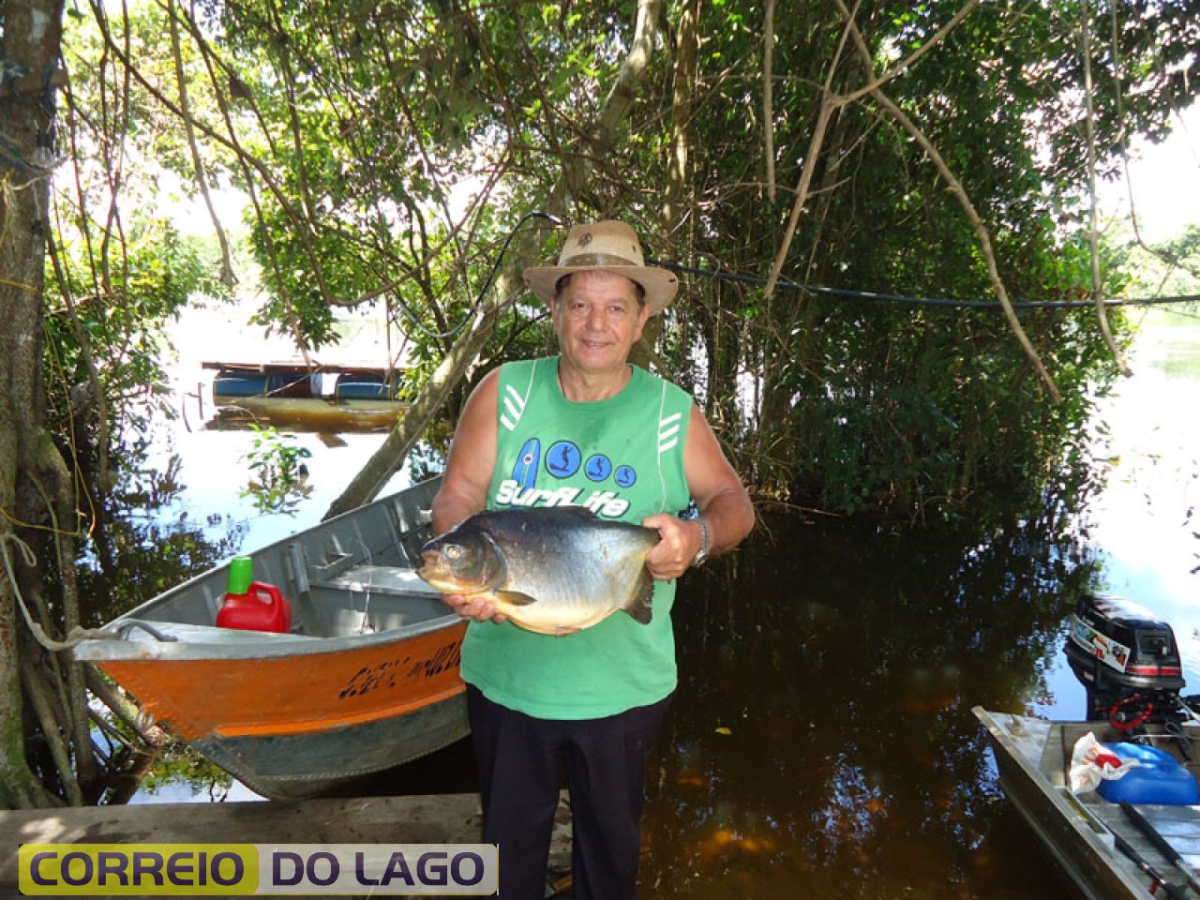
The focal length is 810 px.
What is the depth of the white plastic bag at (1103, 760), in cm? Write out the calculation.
Edges: (1073, 794), (1128, 757)
True size ≈ 29.5 cm
Size in the image = √((1128 − 1073)² + (794 − 757)²) = 66 px
Distance from the camera = focal length × true size / size in the image = 810 × 29.5 / 66 = 362.0 cm
